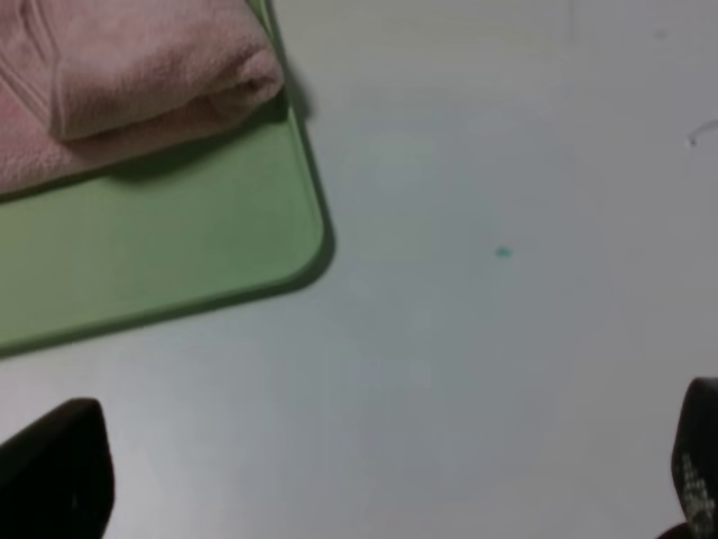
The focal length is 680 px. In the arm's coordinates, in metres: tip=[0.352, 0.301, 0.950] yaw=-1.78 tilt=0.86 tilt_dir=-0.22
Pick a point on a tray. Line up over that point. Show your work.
Tray: at (169, 246)
Where the gripper would land: below the image
Error right in the image: about -0.109 m
Error up in the image: about 0.157 m
Image right, in the arm's axes = (cos(yaw), sin(yaw)) = (cos(-1.78), sin(-1.78)) = (-0.208, -0.978)
Image up, in the arm's axes = (-sin(yaw), cos(yaw)) = (0.978, -0.208)
Move = error right * image right + error up * image up = -0.109 * (-0.208, -0.978) + 0.157 * (0.978, -0.208) = (0.176, 0.074) m
Goal = tip + move = (0.352, 0.301) + (0.176, 0.074) = (0.528, 0.375) m
Distance to move = sqrt(0.176^2 + 0.074^2) = 0.191 m
Lined up to begin with (within 0.02 m)? 0.191 >= 0.02, so no
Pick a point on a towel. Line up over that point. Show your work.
Towel: at (125, 78)
Where the gripper would land: below the image
Error right in the image: about -0.126 m
Error up in the image: about 0.227 m
Image right, in the arm's axes = (cos(yaw), sin(yaw)) = (cos(-1.78), sin(-1.78)) = (-0.208, -0.978)
Image up, in the arm's axes = (-sin(yaw), cos(yaw)) = (0.978, -0.208)
Move = error right * image right + error up * image up = -0.126 * (-0.208, -0.978) + 0.227 * (0.978, -0.208) = (0.248, 0.076) m
Goal = tip + move = (0.352, 0.301) + (0.248, 0.076) = (0.600, 0.377) m
Distance to move = sqrt(0.248^2 + 0.076^2) = 0.259 m
Lined up to begin with (within 0.02 m)? 0.259 >= 0.02, so no
